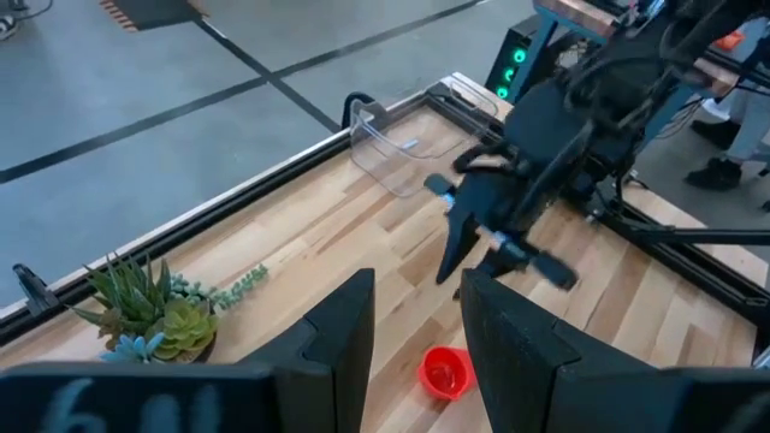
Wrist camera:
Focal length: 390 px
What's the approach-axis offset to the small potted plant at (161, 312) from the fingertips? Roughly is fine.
About 25 cm.
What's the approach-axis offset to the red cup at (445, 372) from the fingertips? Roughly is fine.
About 30 cm.
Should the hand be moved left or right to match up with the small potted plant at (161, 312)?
Left.
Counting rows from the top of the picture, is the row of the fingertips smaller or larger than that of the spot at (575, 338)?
Smaller.
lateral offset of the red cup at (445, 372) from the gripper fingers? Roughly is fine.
Right 6 cm.
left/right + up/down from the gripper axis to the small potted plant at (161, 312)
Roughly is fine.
Left 25 cm; down 17 cm.
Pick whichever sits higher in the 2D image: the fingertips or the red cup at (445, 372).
The fingertips.
